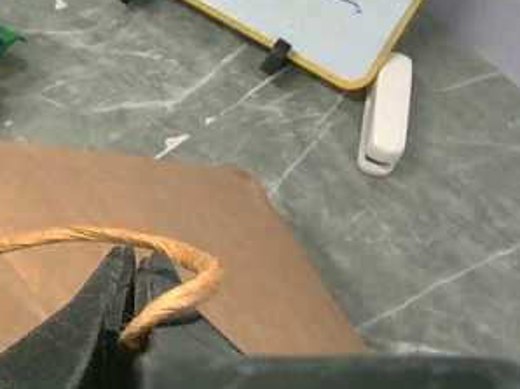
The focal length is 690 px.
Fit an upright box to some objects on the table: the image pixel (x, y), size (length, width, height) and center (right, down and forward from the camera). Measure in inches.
1. white stapler: [384, 122], [3.8, 1.2, 1.6], [3.9, -2.6, 22.8] in

